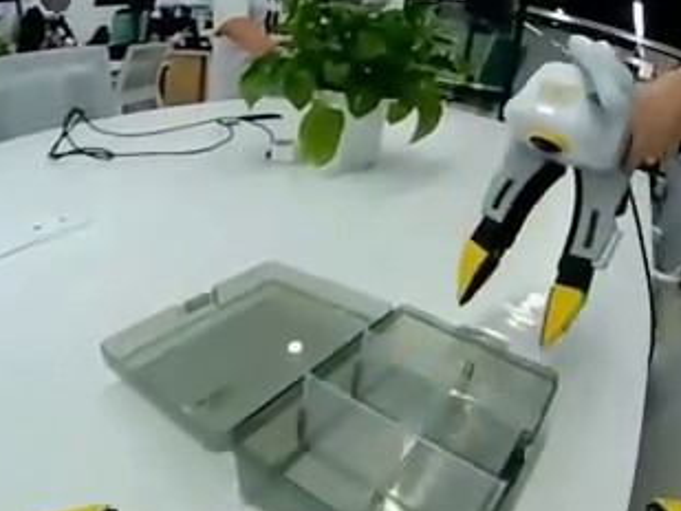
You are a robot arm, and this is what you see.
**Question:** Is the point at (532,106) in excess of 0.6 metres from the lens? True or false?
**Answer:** false

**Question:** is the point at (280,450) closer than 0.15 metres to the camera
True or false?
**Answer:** false

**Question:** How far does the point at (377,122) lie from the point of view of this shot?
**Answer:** 0.734 metres

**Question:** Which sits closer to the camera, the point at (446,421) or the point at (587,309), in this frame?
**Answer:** the point at (446,421)

